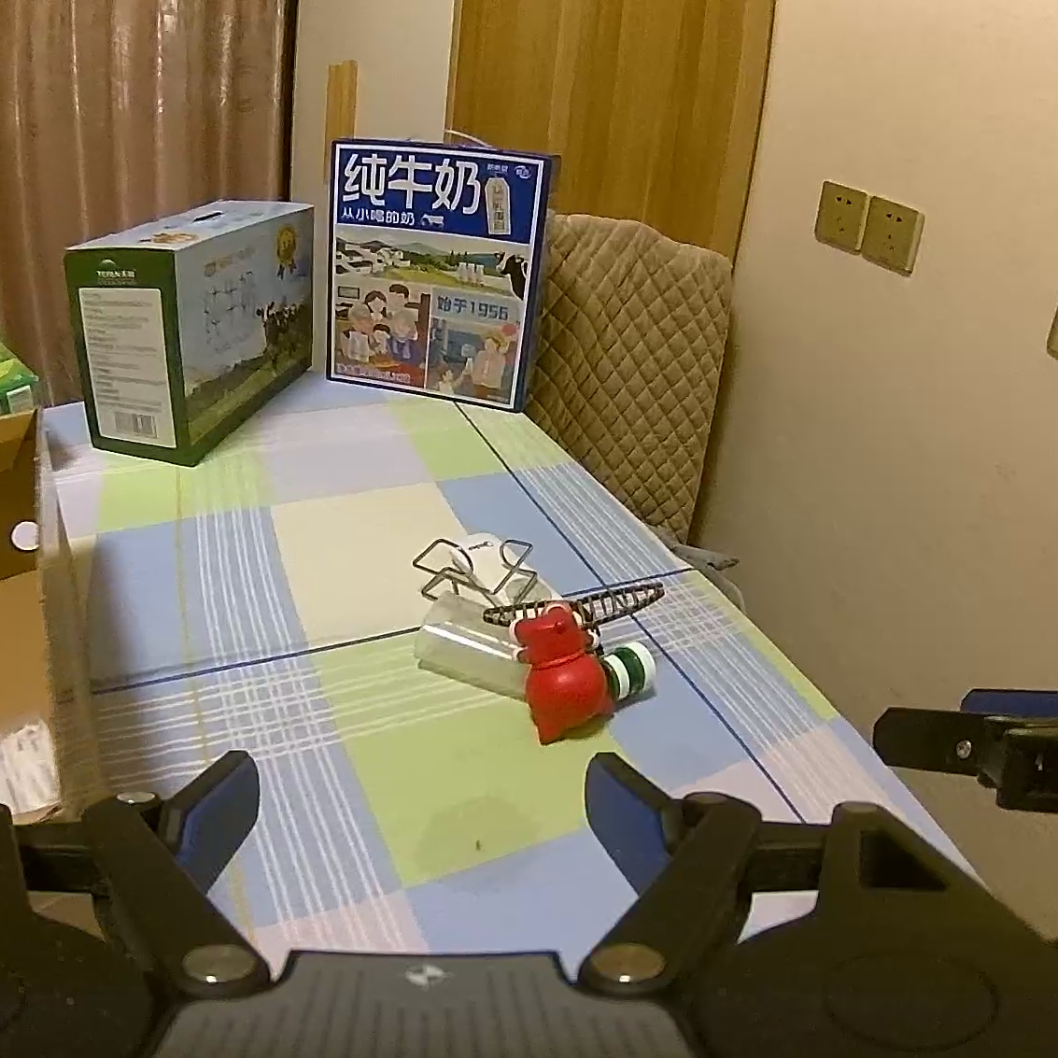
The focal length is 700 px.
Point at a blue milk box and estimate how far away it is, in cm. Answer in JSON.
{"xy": [434, 230], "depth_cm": 63.3}
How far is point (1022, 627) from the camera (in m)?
0.618
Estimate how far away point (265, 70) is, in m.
1.139
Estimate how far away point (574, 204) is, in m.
0.770
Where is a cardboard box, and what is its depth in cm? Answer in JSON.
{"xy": [190, 314], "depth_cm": 52.8}
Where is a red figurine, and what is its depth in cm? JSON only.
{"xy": [570, 693], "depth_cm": 37.3}
